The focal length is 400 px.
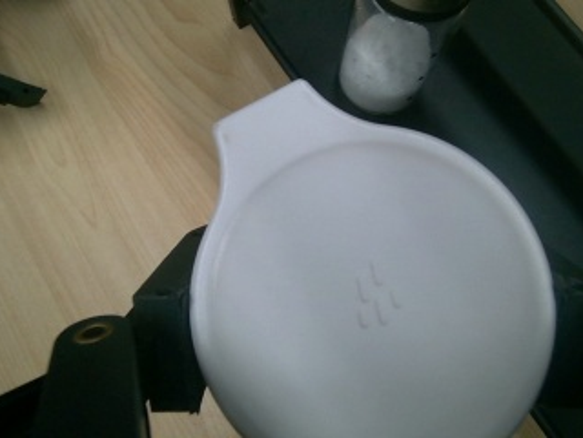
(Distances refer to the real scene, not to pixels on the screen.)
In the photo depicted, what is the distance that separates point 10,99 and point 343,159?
0.252 meters

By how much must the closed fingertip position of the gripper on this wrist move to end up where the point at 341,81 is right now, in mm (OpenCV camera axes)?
(14, -89, 125)

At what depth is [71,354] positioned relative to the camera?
63 mm

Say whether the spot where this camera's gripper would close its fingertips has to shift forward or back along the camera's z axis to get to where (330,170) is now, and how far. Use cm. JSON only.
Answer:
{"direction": "back", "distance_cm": 3.3}

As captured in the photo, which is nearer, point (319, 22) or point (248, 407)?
point (248, 407)

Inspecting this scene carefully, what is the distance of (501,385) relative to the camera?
6.6cm

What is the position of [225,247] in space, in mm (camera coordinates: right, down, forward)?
(-12, 5, 76)

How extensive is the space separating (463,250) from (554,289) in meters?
0.019

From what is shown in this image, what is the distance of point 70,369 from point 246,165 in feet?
0.155

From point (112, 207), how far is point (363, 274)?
0.212 metres

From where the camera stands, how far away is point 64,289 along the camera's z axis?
23.7 centimetres

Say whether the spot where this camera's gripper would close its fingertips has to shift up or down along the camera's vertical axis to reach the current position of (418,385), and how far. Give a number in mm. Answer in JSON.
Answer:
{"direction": "down", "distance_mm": 22}

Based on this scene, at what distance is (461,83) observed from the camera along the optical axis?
0.248 metres

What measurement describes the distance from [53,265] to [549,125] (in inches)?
12.41

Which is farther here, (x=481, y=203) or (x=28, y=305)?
(x=28, y=305)

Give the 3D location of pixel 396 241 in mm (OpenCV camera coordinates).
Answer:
(20, 4, 73)

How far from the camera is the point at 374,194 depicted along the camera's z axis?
76mm

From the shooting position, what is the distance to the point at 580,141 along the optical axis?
23.9 centimetres

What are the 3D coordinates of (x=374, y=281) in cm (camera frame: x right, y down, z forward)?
(1.5, 1.2, 7.2)

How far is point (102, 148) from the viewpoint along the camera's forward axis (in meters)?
0.254

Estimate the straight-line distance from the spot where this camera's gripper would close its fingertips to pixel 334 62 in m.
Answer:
0.175

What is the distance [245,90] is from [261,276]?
0.211m

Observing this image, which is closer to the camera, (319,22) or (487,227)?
(487,227)

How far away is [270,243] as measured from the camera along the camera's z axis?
2.96 inches

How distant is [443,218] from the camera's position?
0.242 feet
